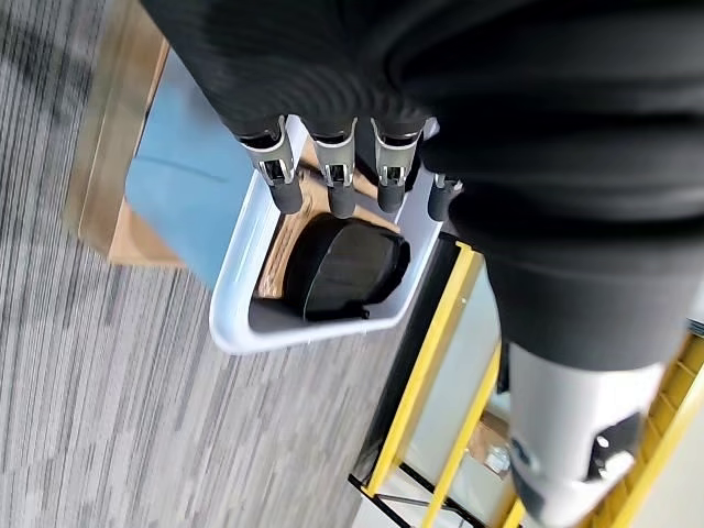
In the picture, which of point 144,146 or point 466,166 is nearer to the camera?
point 466,166

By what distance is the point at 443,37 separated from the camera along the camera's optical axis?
2.11 inches

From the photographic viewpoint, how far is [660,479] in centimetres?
125.5

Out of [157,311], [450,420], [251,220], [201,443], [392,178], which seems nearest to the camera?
[392,178]

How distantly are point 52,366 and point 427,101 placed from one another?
0.633 meters

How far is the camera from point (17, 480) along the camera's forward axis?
1.629 ft

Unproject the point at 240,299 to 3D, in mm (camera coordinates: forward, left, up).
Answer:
(223, 77, -10)

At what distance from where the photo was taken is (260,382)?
88.0 centimetres

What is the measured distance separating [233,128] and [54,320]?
1.740ft

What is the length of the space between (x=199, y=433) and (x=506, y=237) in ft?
2.890

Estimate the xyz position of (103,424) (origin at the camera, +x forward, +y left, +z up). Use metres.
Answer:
(0.579, 0.429, -0.236)

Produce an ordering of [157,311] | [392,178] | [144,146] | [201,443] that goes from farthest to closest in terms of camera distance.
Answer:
[201,443] → [157,311] → [144,146] → [392,178]

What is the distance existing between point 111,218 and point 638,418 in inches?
17.62

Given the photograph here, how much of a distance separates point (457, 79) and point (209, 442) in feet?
3.061

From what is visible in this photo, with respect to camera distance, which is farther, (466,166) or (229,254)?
(229,254)

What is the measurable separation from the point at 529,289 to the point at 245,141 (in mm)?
103

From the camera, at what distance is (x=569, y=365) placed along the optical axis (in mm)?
61

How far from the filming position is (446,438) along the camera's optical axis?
1701 millimetres

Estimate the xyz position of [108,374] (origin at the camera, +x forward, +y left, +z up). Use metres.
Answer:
(0.556, 0.404, -0.146)

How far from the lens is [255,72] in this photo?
78 mm

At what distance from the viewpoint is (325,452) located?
1.335m

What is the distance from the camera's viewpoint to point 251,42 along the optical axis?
0.228ft

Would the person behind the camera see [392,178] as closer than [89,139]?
Yes
